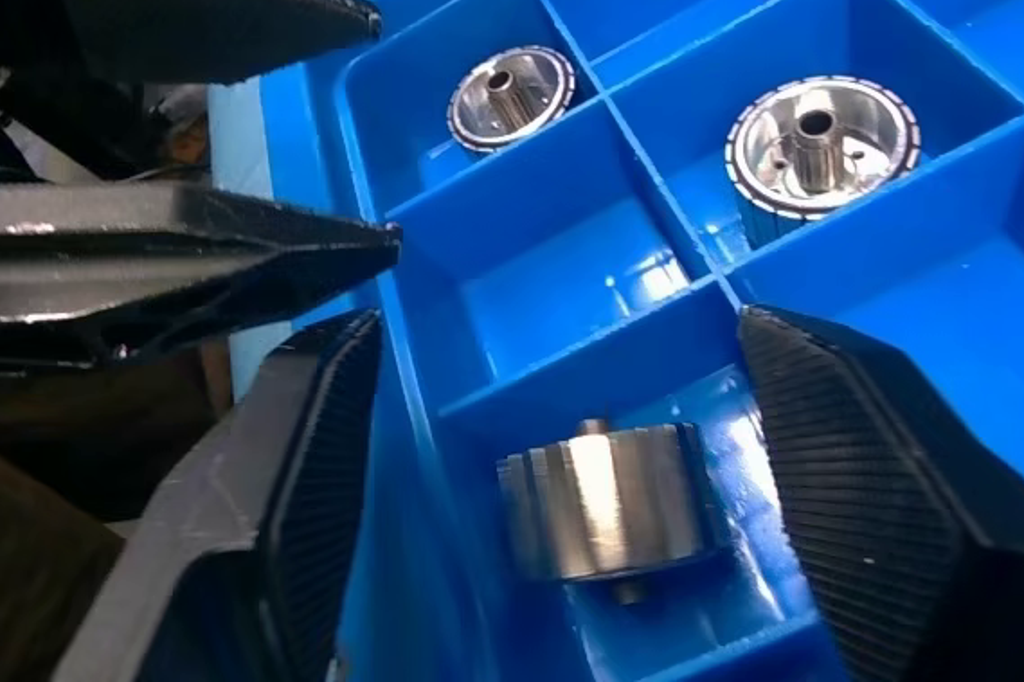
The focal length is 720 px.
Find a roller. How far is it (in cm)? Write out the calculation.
Pixel: (605, 504)
Endpoints: (508, 517), (697, 484)
Size in pixels = √((697 - 508)² + (517 - 484)²) = 192 px
True size ≈ 3.3 cm
Depth = focal length × true size / size in pixels = 720 × 3.3 / 192 = 12.4 cm
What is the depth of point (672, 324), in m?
0.126
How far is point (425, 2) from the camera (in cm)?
18.1
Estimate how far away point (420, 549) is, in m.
0.112
